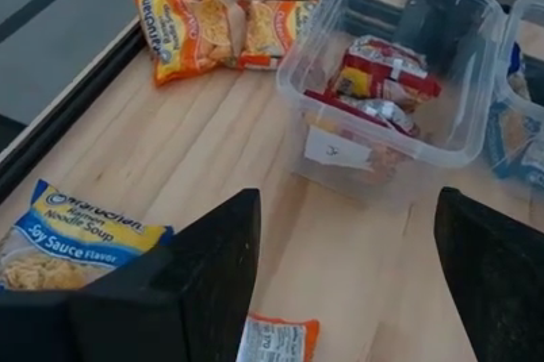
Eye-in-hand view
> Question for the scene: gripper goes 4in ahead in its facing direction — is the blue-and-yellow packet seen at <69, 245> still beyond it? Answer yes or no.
yes
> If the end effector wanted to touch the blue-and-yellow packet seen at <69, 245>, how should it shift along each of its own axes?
It's 0.220m to the left, 0.159m down and 0.220m forward.
